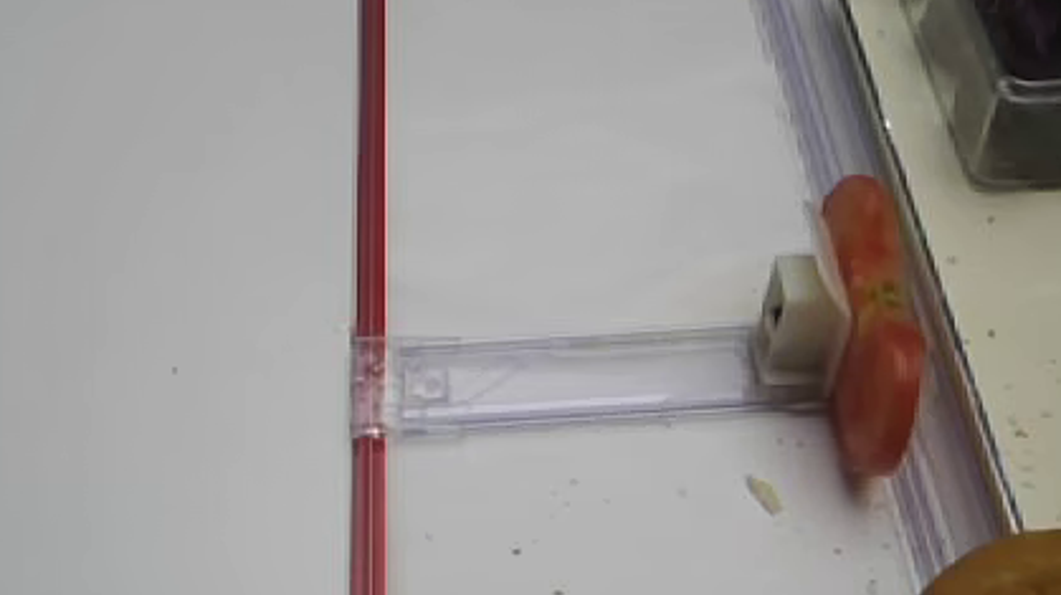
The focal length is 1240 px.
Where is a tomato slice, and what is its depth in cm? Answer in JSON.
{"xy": [879, 378], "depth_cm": 35.1}
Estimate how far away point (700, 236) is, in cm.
44.2
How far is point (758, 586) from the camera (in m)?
0.366
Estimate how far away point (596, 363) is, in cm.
41.3
